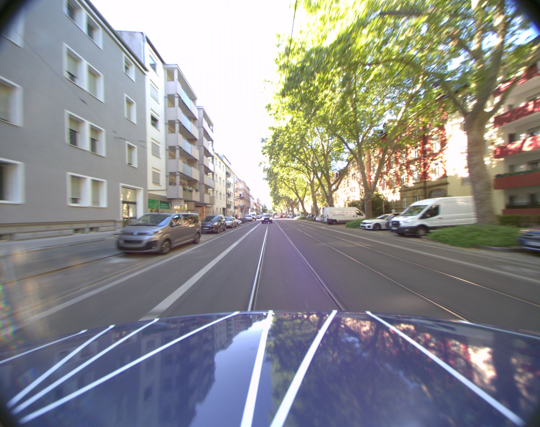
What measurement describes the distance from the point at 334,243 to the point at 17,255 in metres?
14.3

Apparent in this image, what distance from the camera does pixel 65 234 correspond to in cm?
1012

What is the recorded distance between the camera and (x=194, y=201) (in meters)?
25.4

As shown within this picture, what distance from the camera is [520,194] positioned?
1681 cm

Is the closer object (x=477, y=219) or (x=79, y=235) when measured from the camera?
(x=477, y=219)

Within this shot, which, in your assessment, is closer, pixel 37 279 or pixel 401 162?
pixel 37 279

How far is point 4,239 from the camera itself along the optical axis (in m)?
7.95

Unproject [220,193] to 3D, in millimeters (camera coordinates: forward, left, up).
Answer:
(41599, 11032, 4841)

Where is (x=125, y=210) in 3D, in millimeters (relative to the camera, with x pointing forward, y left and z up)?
(16015, 12330, 428)

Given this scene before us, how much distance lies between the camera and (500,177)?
1666cm

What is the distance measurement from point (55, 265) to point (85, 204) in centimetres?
609

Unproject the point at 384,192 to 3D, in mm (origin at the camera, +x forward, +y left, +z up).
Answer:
(34687, -20840, 4148)

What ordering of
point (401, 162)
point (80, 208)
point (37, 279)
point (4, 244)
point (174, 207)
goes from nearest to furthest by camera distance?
point (37, 279) → point (4, 244) → point (80, 208) → point (174, 207) → point (401, 162)

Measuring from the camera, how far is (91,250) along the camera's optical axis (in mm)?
9233

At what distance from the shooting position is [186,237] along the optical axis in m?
10.2

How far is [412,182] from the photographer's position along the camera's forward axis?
2765cm

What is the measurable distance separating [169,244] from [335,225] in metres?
20.9

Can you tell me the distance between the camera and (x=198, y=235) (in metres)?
11.7

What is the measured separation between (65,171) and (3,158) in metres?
2.35

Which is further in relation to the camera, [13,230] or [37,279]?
[13,230]

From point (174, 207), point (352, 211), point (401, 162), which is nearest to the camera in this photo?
point (174, 207)

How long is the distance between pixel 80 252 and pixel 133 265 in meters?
4.39

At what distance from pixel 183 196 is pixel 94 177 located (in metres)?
9.15
